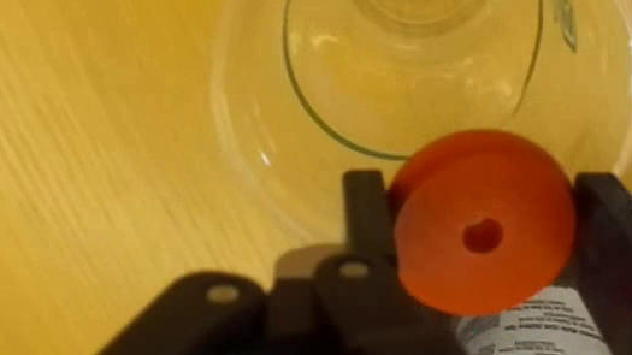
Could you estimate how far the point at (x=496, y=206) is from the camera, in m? 0.168 m
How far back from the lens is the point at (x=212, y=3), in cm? 30.1 cm
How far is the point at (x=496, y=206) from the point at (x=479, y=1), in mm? 141 mm
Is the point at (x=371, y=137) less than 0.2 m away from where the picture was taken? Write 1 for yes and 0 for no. 0
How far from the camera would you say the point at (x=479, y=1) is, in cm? 29.2 cm
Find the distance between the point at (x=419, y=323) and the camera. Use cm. 10.9 cm
